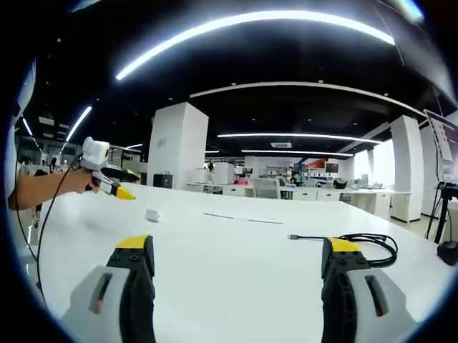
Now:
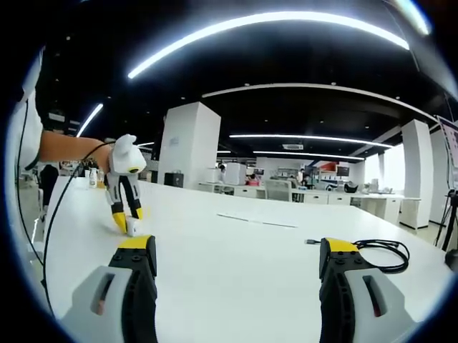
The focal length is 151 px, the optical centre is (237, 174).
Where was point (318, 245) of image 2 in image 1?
[305, 241]
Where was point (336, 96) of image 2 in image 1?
[325, 93]
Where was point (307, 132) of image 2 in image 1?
[295, 130]
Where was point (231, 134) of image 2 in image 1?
[219, 134]
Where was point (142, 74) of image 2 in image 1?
[132, 74]
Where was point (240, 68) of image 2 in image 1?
[227, 68]
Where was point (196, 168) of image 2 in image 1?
[184, 168]
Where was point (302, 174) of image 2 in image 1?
[291, 171]
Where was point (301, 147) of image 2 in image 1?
[290, 145]
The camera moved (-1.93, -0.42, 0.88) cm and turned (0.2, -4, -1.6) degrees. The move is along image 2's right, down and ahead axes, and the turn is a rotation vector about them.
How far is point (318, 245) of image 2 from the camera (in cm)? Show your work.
In image 1: (305, 241)
Lens distortion: too large to triangulate
Estimated depth ~ 30.2 cm
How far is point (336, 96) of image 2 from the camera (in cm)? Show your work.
In image 1: (325, 93)
Lens distortion: too large to triangulate
Estimated depth ~ 242.6 cm
